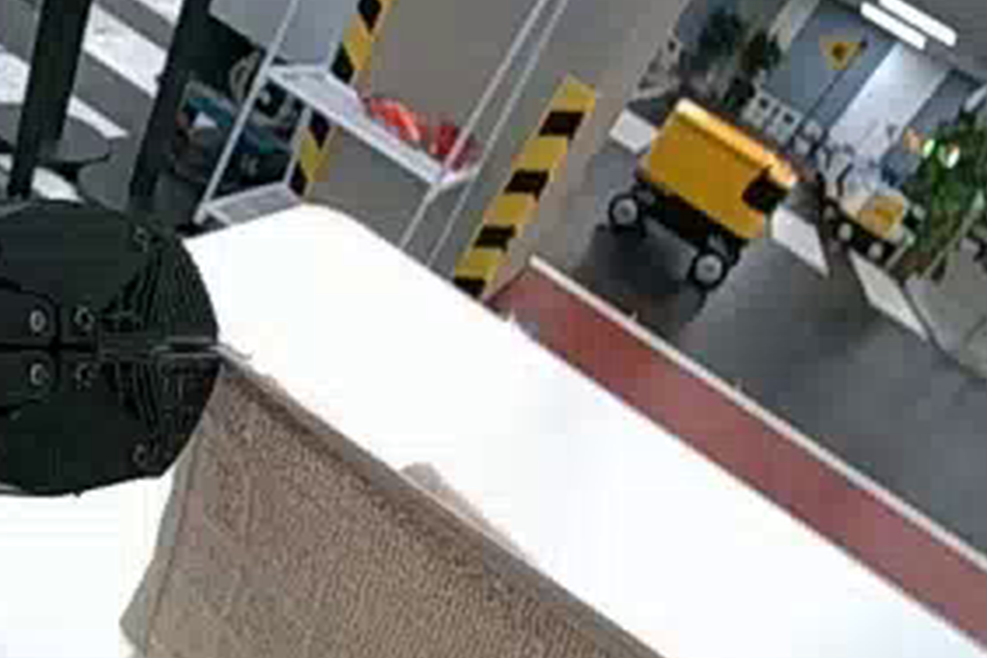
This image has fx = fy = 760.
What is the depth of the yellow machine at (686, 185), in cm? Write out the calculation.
Actual span ≈ 72.0 cm
Edges: (646, 158), (761, 237)
Span in pixels = √((761 − 646)² + (237 − 158)²) = 140 px
Depth = focal length × actual span / span in pixels = 760 × 72.0 / 140 = 390.9 cm
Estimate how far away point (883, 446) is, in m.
3.435
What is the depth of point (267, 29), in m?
2.287
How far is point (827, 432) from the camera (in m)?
3.212
